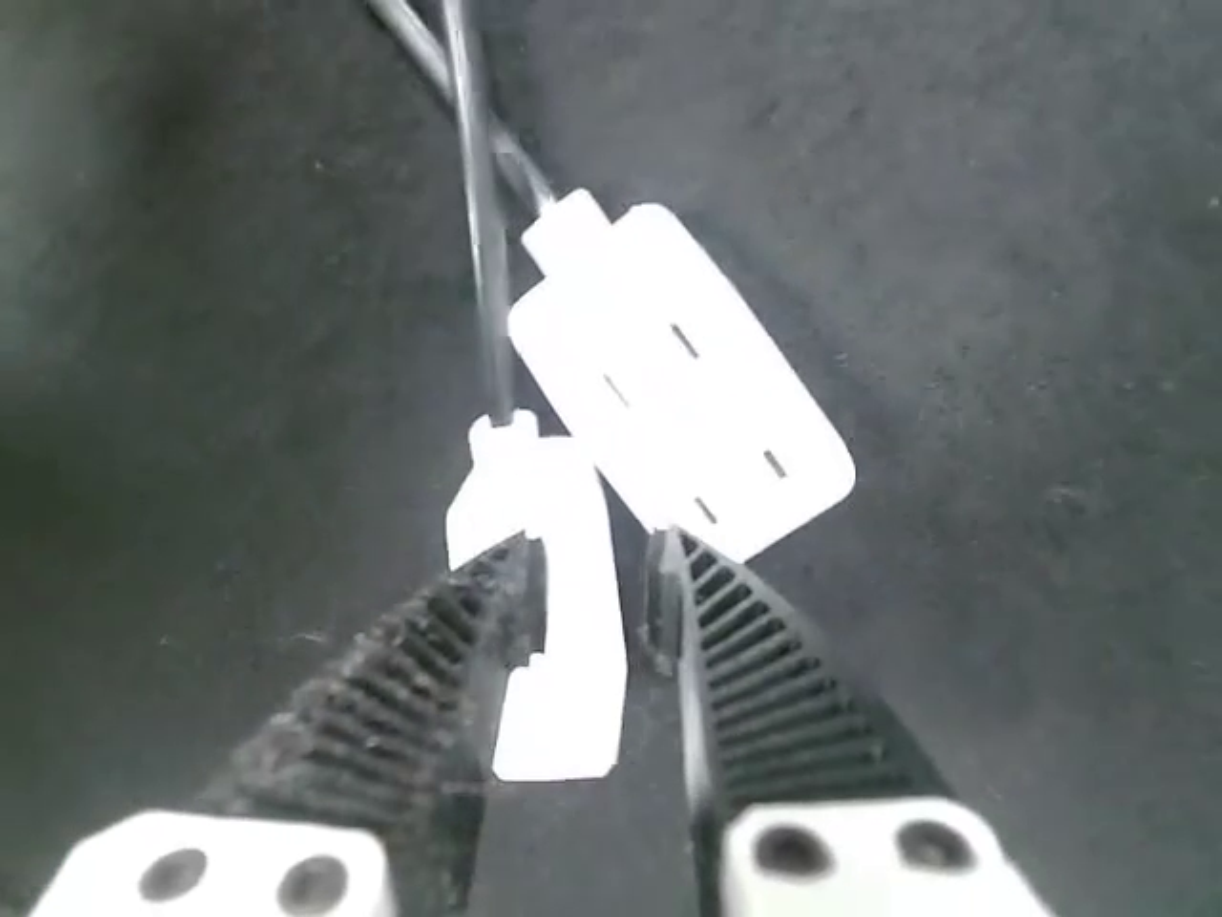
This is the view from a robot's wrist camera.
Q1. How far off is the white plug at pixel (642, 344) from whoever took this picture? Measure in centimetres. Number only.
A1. 13.4

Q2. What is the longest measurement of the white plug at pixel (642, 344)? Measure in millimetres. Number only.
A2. 64

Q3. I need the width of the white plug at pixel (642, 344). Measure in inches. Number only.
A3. 1.3

